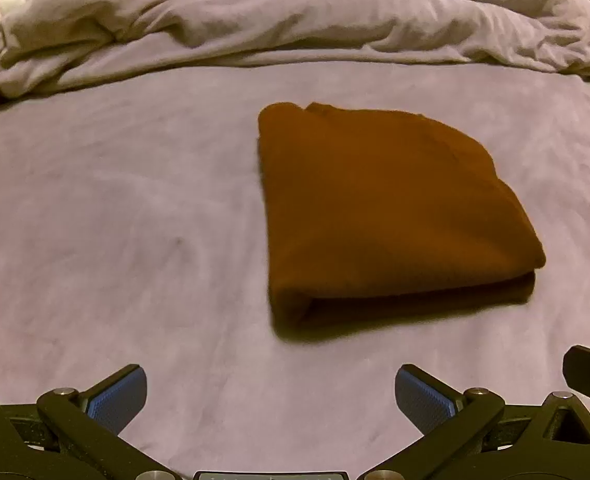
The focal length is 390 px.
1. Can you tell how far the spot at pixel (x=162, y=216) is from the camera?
Approximately 36.5 centimeters.
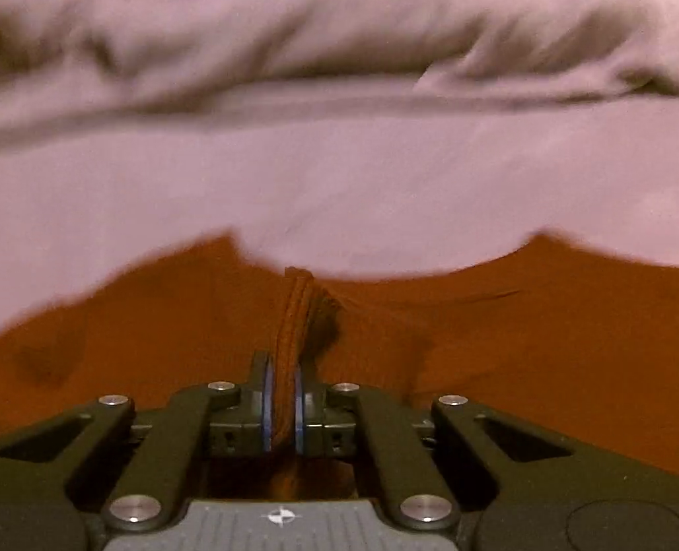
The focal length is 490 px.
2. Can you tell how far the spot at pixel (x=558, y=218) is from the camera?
Approximately 29.1 centimeters.
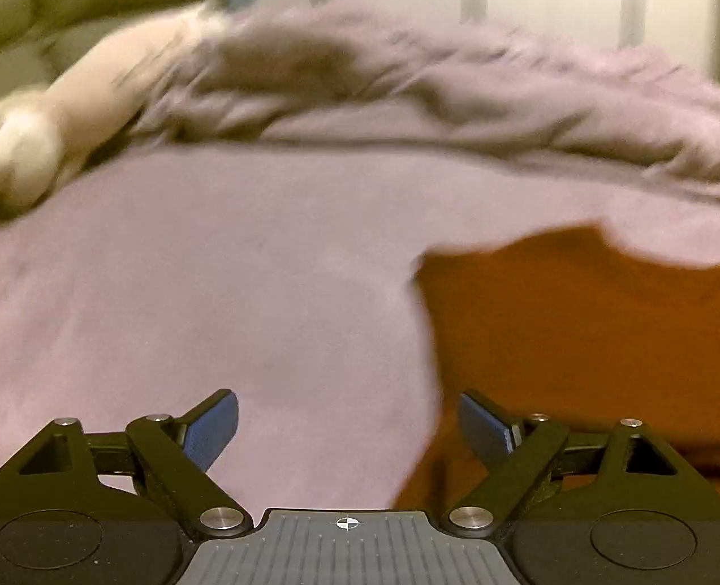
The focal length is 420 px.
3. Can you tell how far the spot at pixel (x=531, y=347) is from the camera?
Approximately 24.9 centimeters.
